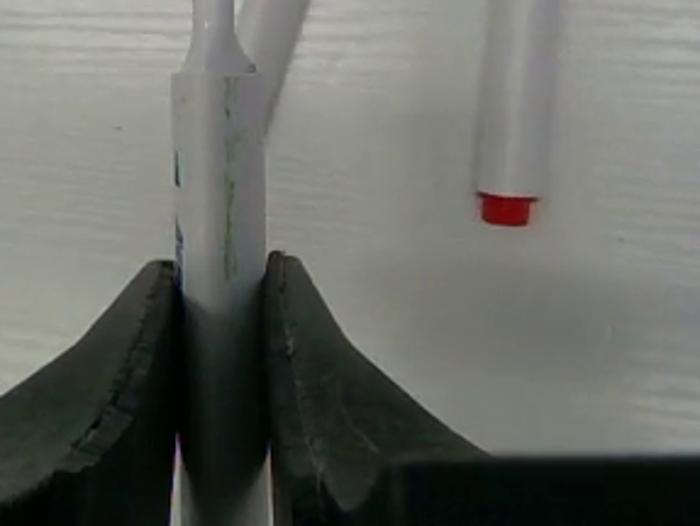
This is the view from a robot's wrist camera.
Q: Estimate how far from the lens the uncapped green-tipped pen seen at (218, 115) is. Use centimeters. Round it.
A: I'd say 13 centimeters.
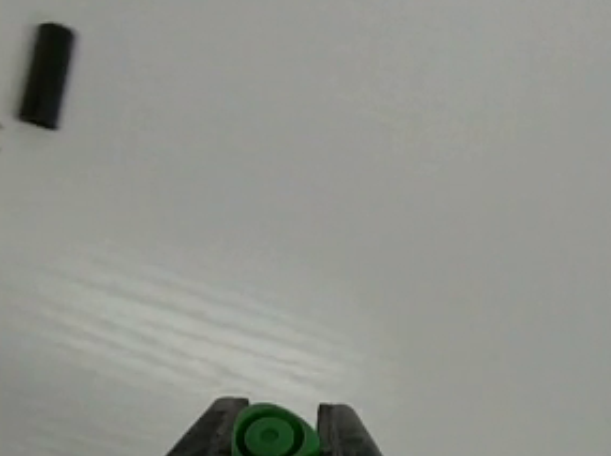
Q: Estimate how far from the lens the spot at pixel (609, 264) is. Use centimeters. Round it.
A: I'd say 40 centimeters.
